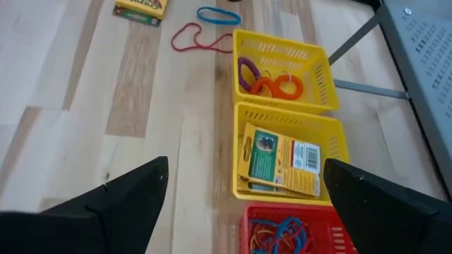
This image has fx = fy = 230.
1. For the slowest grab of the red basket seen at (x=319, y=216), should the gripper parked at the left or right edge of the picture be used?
left
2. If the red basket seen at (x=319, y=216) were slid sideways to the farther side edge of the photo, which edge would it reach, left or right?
left
